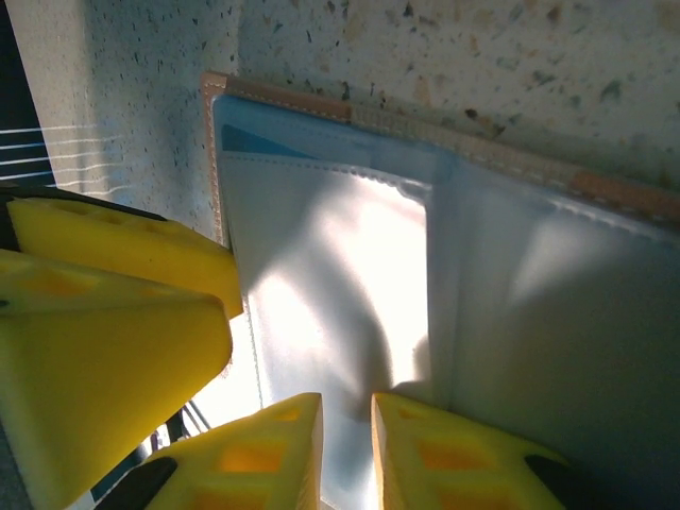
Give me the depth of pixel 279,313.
Roughly 113 mm.
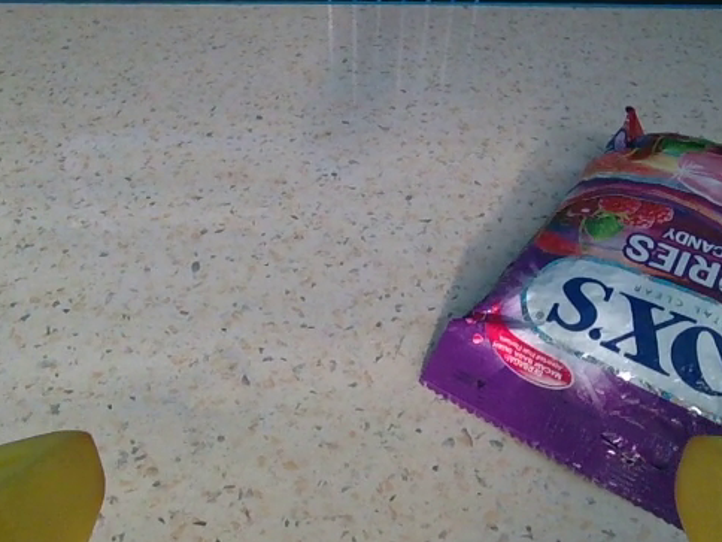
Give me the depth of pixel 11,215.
Roughly 250 mm.
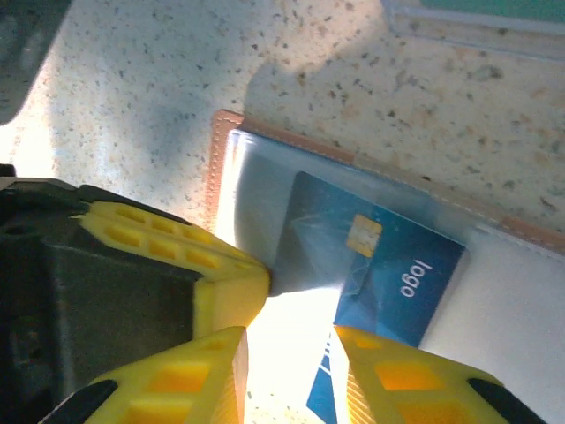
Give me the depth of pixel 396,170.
Roughly 99 mm.
